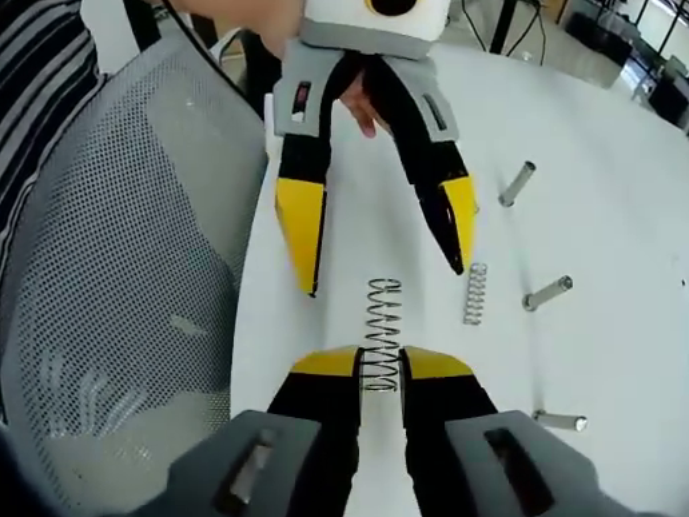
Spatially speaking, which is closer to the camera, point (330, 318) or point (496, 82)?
point (330, 318)

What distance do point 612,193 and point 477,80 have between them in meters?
0.281

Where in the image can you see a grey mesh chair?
[104,317]

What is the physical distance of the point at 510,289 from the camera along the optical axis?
21.5cm

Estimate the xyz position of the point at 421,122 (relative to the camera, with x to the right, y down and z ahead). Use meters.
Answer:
(0.040, -0.072, 0.134)

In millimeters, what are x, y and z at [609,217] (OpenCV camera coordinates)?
(336, -45, 240)

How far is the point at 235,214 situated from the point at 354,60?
0.589ft

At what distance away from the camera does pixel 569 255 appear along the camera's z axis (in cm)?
22.3

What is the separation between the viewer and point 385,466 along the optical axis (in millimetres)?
163

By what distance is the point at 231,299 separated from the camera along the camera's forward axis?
244 mm

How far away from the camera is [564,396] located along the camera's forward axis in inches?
6.58

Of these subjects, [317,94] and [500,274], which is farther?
[500,274]

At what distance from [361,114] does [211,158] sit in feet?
0.468

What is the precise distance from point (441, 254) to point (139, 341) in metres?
0.262

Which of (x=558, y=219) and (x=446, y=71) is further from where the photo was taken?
(x=446, y=71)

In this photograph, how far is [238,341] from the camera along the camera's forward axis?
0.688ft

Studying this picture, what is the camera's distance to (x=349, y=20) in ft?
0.334

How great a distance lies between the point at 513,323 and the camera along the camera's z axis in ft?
0.661
